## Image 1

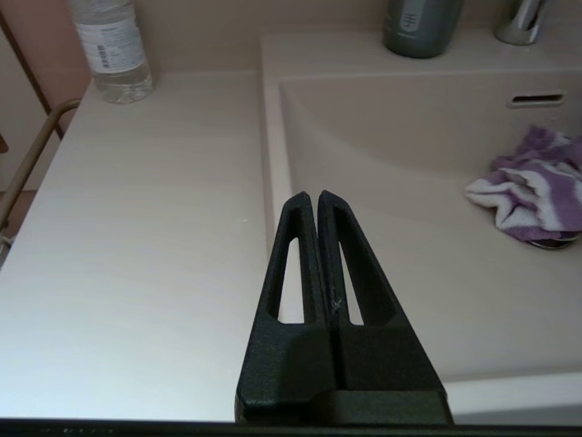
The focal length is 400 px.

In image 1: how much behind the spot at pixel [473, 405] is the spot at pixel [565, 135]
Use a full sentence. The difference in camera distance, the spot at pixel [565, 135] minus the spot at pixel [473, 405], is 26.9 cm.
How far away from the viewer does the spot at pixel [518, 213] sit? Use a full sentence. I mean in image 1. Measured from the camera, the spot at pixel [518, 213] is 43.6 cm away.
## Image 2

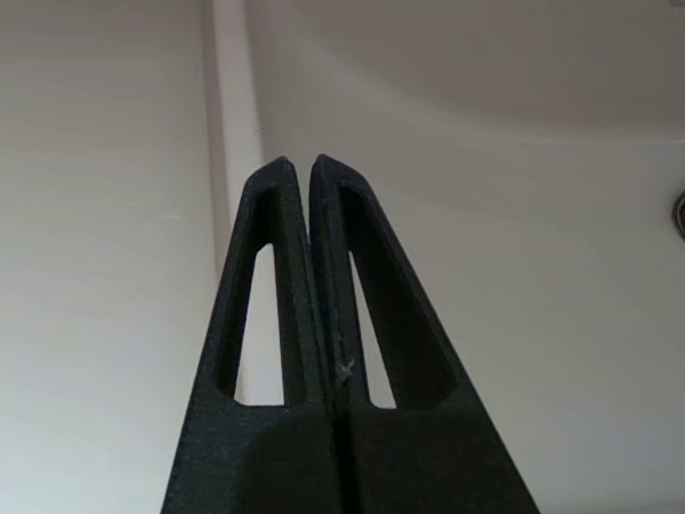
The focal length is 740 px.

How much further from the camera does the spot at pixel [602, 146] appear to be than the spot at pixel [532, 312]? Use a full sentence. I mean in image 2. The distance from the camera to the spot at pixel [602, 146] exceeds that to the spot at pixel [532, 312] by 9.2 cm.
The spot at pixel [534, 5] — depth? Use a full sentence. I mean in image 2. The depth of the spot at pixel [534, 5] is 45.0 cm.
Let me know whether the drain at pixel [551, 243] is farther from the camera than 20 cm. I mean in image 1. yes
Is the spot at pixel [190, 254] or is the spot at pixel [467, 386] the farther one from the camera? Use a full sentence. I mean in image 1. Between the spot at pixel [190, 254] and the spot at pixel [467, 386], the one lying at greater depth is the spot at pixel [190, 254].
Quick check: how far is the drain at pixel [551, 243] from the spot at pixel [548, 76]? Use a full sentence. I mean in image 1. distance from the drain at pixel [551, 243] to the spot at pixel [548, 76] is roughly 18.2 cm
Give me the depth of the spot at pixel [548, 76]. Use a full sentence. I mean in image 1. Relative to the camera, the spot at pixel [548, 76] sits at a depth of 43.5 cm.
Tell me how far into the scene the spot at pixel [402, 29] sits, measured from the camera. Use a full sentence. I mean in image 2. The scene depth at the spot at pixel [402, 29] is 44.3 cm.
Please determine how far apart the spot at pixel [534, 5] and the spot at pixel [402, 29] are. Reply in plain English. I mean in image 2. Straight-line distance, the spot at pixel [534, 5] to the spot at pixel [402, 29]: 7.9 cm.
